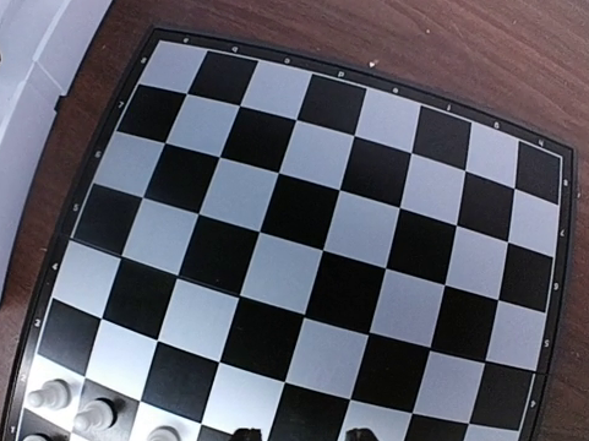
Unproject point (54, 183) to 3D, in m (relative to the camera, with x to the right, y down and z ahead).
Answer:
(-0.144, -0.023, 0.221)

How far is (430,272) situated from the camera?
0.644 ft

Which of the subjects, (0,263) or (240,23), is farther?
(240,23)

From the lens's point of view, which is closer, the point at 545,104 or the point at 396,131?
the point at 396,131

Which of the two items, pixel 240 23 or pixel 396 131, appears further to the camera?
pixel 240 23

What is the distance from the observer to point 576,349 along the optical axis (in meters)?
0.202

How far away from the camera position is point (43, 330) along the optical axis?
18.4cm

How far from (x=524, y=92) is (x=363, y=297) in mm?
184

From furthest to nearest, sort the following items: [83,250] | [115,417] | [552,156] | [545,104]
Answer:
[545,104] → [552,156] → [83,250] → [115,417]

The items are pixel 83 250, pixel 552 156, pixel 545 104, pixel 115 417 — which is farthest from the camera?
pixel 545 104

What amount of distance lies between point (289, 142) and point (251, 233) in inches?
2.01

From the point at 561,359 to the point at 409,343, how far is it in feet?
0.347

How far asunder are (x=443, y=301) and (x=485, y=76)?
156mm

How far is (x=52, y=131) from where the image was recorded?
229 millimetres

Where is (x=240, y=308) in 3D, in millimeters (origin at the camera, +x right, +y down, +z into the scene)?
(-25, 41, 190)

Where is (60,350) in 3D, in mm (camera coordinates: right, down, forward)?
(-119, 66, 182)

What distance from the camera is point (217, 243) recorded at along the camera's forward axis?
198 millimetres

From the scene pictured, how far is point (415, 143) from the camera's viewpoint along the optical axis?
8.42 inches

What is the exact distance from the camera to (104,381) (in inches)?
7.03

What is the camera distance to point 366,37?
251 millimetres

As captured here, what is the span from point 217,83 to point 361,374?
0.555 feet

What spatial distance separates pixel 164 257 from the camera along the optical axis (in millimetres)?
195

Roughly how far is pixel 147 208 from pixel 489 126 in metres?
0.193
